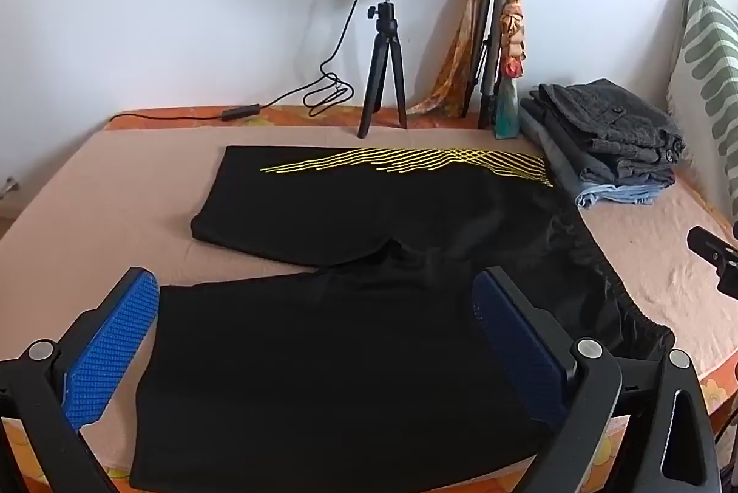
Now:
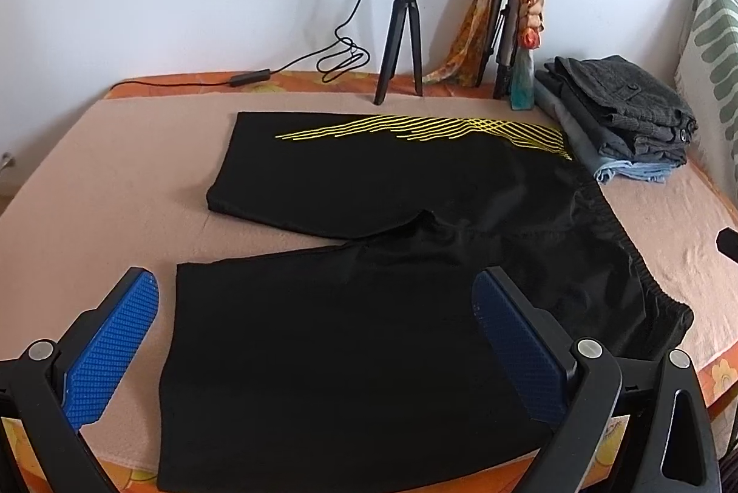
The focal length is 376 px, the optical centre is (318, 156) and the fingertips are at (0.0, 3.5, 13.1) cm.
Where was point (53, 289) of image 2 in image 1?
[48, 305]
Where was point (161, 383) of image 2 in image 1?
[137, 392]
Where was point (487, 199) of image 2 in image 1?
[460, 227]
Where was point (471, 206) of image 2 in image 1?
[444, 234]
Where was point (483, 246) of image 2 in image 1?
[454, 270]
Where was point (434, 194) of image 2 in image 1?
[407, 223]
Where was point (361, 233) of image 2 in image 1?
[333, 261]
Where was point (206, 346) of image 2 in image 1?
[182, 361]
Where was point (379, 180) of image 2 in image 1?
[356, 211]
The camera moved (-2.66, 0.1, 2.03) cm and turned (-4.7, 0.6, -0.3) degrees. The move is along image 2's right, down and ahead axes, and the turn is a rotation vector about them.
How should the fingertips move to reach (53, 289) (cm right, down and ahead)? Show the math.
In image 1: (48, 305)
Lens distortion: too large to triangulate
Estimated depth ≈ 24.7 cm
Right of the camera ≈ -22.6 cm
Down from the camera ≈ 11.3 cm
Offset = (right, down, depth) − fingertips = (-22.6, 11.3, 24.7) − (0.0, 3.5, 13.1) = (-22.6, 7.8, 11.6) cm
Is that point where the fingertips would close? no
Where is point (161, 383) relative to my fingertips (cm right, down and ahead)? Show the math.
In image 1: (137, 392)
Lens distortion: too large to triangulate
Estimated depth ≈ 19.4 cm
Right of the camera ≈ -10.2 cm
Down from the camera ≈ 14.6 cm
Offset = (right, down, depth) − fingertips = (-10.2, 14.6, 19.4) − (0.0, 3.5, 13.1) = (-10.2, 11.1, 6.3) cm
Is that point where the fingertips would close? no
